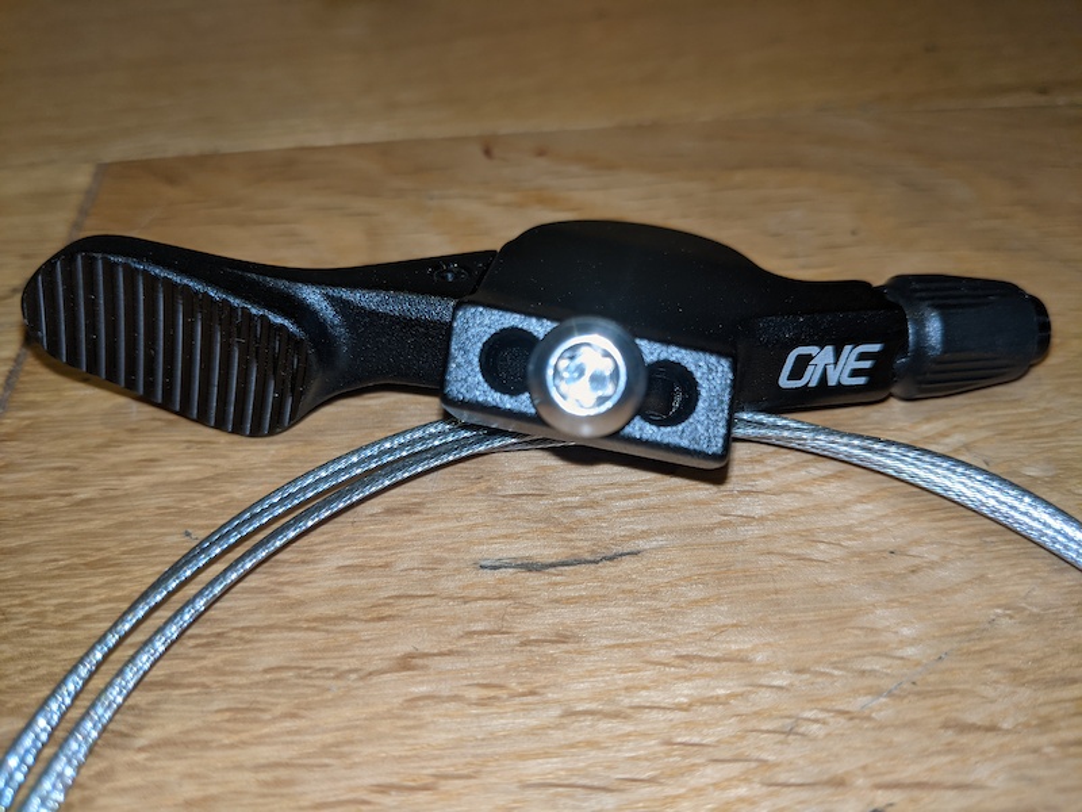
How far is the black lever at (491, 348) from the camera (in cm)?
7.4
